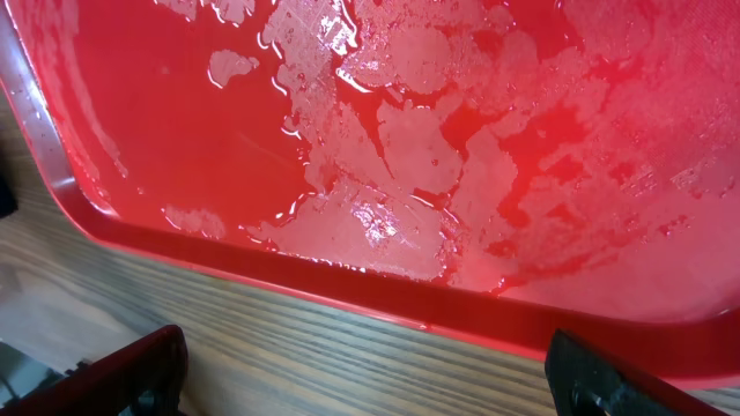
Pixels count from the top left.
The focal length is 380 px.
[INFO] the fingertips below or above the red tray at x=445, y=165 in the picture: below
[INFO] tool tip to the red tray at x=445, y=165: 78 mm
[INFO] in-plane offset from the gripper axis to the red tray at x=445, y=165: 30 mm right, 25 mm up
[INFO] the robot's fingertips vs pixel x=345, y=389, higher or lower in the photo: higher
